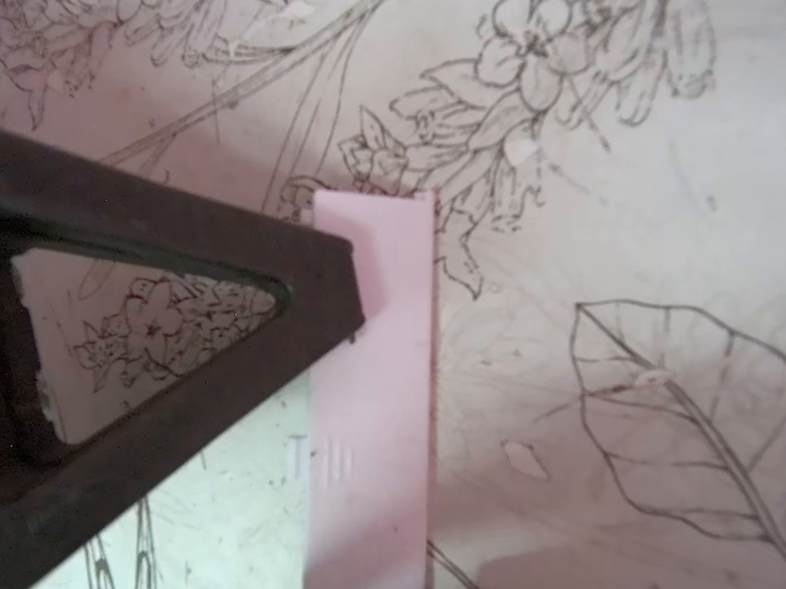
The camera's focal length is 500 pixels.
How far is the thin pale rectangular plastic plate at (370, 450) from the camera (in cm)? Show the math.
Actual size: about 2.4 cm
Edges: (311, 460), (433, 463)
Apparent size = sqrt((433 - 311)^2 + (463 - 460)^2) = 122 px
Distance from the camera = focal length * actual size / apparent size = 500 * 2.4 / 122 = 9.8 cm
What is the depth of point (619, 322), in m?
0.091
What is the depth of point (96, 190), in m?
0.065
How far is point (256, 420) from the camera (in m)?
0.115
